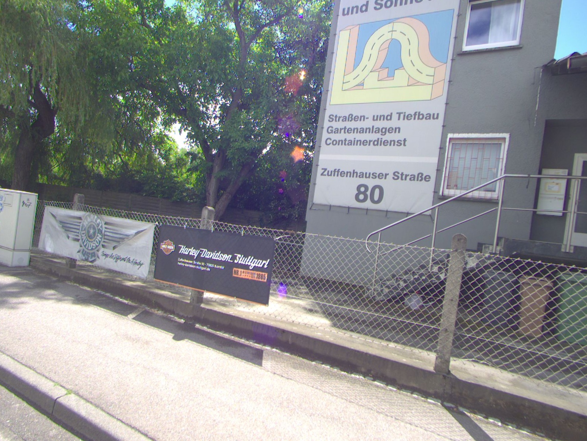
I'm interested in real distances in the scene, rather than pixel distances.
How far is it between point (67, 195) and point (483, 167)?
18.6 meters

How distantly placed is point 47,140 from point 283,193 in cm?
1329

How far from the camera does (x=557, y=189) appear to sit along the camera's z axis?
25.9ft

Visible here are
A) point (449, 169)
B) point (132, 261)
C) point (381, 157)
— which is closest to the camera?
point (132, 261)

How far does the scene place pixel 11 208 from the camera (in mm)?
6486

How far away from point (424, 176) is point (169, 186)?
41.3ft

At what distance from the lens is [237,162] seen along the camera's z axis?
14.4 m

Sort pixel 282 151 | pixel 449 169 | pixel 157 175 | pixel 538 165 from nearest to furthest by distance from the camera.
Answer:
pixel 538 165, pixel 449 169, pixel 282 151, pixel 157 175

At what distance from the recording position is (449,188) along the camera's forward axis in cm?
865

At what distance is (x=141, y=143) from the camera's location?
22522 millimetres

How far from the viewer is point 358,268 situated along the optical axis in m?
9.19

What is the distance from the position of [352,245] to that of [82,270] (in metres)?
6.09

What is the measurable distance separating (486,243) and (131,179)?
1894cm

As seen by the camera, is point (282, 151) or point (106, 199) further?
point (106, 199)

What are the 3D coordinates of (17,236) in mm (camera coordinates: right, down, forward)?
(-5112, 277, 6440)

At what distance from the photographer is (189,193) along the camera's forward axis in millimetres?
17605

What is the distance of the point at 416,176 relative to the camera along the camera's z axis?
28.7 ft

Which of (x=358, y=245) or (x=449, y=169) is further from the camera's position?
(x=358, y=245)

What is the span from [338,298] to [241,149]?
8839mm

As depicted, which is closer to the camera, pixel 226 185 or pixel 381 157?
pixel 381 157

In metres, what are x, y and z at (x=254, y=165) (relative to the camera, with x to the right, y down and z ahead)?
(-1.87, -2.50, 17.30)

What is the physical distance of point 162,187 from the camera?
19.4 m

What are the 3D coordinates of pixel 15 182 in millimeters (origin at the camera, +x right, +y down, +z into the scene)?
(-14354, -1873, 18071)
